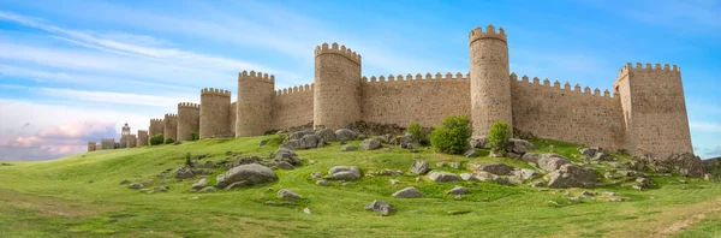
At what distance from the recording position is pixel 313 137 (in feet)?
126

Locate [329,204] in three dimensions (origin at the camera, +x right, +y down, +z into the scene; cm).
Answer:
(-120, 335, 1994)

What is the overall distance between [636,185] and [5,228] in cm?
2660

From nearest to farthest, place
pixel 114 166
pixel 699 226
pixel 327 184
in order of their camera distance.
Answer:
pixel 699 226, pixel 327 184, pixel 114 166

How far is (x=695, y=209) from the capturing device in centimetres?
1585

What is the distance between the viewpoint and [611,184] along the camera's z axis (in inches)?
1045

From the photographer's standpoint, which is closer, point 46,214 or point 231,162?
point 46,214

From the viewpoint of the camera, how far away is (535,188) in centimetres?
2433

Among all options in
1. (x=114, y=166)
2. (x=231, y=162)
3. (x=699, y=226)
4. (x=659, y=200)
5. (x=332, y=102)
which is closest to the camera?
(x=699, y=226)

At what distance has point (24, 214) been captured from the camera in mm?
14117

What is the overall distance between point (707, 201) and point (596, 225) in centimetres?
530

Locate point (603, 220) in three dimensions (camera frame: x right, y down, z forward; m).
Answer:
(7.46, 3.11, 15.68)

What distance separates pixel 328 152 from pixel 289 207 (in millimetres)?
14964

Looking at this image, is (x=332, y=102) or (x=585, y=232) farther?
(x=332, y=102)

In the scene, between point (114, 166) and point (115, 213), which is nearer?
point (115, 213)

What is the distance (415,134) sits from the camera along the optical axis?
3822cm

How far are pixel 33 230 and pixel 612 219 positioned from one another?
52.7 feet

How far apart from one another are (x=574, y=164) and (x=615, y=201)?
9.44 meters

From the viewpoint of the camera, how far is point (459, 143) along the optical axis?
3325 centimetres

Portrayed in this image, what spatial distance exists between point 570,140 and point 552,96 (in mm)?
3990

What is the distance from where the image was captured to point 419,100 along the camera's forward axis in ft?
148

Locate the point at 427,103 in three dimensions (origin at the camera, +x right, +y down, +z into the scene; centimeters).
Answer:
(585, -132, 4484)

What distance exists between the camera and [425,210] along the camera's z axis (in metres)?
19.3
